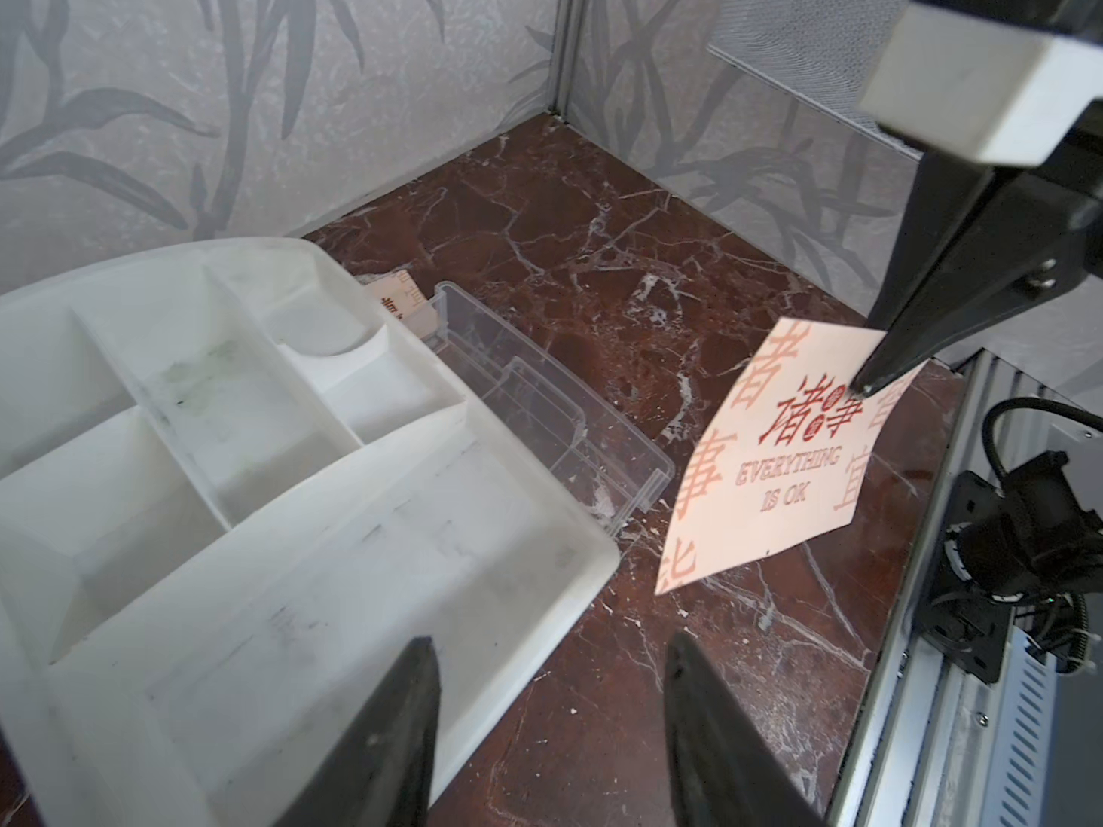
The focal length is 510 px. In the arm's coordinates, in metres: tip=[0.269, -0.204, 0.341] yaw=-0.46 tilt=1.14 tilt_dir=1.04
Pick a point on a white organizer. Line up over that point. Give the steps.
White organizer: pixel (120, 426)
Spot straight below the gripper: (483, 758)
Error right in the picture ≈ -0.154 m
Error up in the picture ≈ 0.084 m
Picture right, in the arm's axes = (cos(yaw), sin(yaw)) = (cos(-0.46), sin(-0.46)) = (0.896, -0.444)
Picture up, in the arm's axes = (-sin(yaw), cos(yaw)) = (0.444, 0.896)
Move = error right × picture right + error up × picture up = -0.154 × (0.896, -0.444) + 0.084 × (0.444, 0.896) = (-0.101, 0.144) m
Target = tip + move = (0.269, -0.204) + (-0.101, 0.144) = (0.168, -0.060) m
Length of the move = √((-0.101)² + 0.144²) = 0.176 m
Lined up already (within 0.02 m)? 0.176 ≥ 0.02, so no
